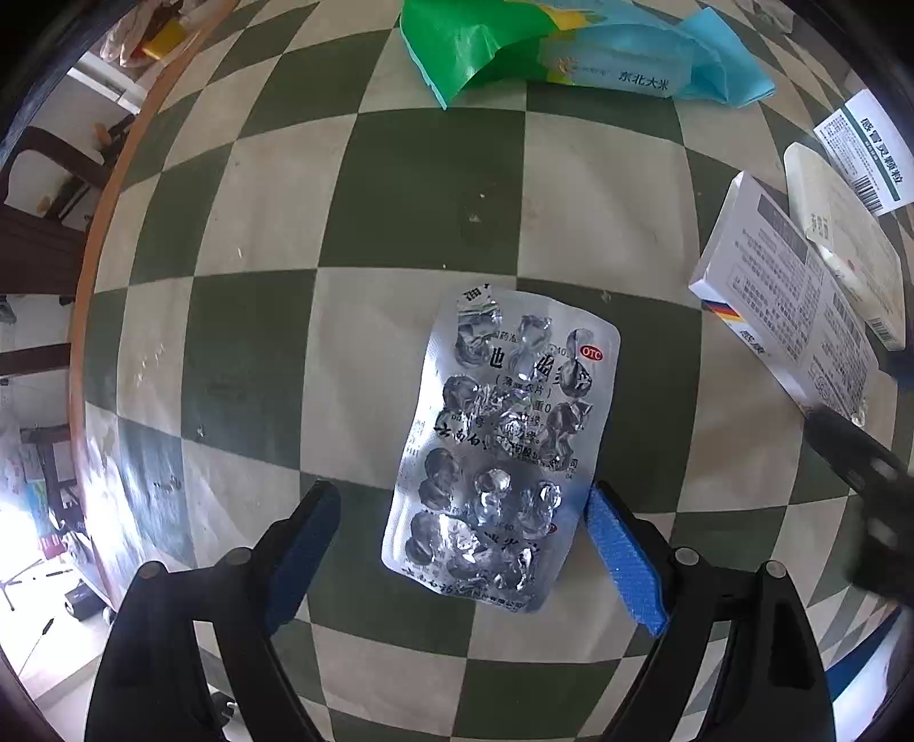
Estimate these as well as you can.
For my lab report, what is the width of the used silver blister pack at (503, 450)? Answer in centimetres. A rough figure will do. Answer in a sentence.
Edge to edge, the used silver blister pack at (503, 450) spans 6 centimetres.
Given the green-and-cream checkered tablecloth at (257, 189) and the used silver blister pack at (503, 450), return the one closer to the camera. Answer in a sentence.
Comparing the green-and-cream checkered tablecloth at (257, 189) and the used silver blister pack at (503, 450), the smaller distance from the camera belongs to the used silver blister pack.
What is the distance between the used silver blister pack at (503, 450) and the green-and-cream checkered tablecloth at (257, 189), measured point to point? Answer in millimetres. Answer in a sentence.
The actual distance between the used silver blister pack at (503, 450) and the green-and-cream checkered tablecloth at (257, 189) is close to 176 millimetres.
